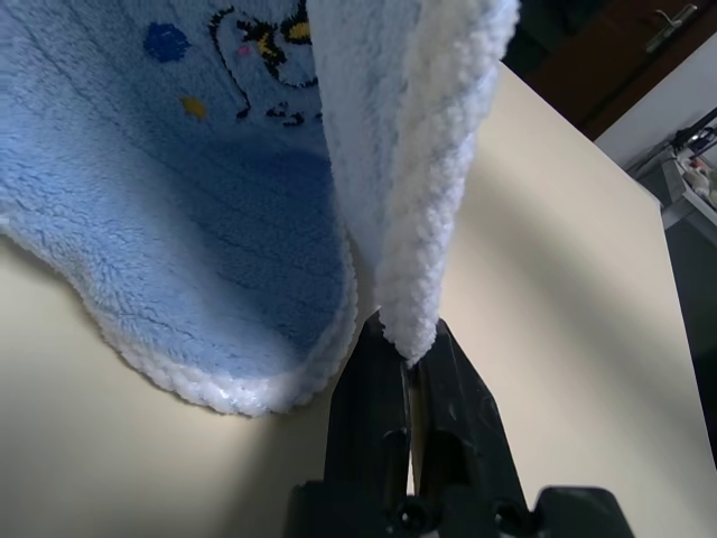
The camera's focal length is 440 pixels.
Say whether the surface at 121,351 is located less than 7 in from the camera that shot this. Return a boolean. True
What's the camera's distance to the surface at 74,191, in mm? 101
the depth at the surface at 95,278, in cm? 10.0
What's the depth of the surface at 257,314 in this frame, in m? 0.112
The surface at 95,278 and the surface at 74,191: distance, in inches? 0.8
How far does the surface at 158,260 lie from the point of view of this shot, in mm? 103
